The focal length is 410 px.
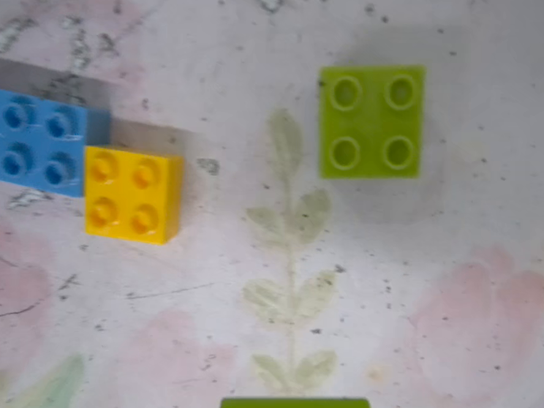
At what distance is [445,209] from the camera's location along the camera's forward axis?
0.166 meters

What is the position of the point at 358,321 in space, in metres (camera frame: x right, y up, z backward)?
(0.038, -0.048, -0.175)

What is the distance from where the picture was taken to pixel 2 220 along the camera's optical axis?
0.607 feet

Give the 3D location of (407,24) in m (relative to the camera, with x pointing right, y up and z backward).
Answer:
(0.051, 0.061, -0.159)

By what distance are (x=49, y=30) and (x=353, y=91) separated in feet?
0.407

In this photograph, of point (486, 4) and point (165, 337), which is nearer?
point (486, 4)

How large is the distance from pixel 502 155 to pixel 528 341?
0.076m

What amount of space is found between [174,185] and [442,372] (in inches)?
5.40

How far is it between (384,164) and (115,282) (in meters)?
0.127

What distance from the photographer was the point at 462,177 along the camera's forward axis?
163 millimetres

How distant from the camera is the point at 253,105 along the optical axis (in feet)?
0.551

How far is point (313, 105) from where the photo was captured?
166 millimetres

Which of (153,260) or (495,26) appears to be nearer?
(495,26)

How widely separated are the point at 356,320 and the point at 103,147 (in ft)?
0.398

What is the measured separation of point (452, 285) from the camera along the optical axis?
0.555 feet

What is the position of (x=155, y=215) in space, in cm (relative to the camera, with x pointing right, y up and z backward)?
(-4.3, -0.5, -15.7)

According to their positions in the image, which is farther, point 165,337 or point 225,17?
point 165,337

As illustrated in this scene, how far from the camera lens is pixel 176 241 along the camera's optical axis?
179 millimetres

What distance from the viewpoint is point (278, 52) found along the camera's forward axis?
6.48 inches

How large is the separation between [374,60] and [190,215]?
9.3 cm

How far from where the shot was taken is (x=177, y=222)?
0.175 metres
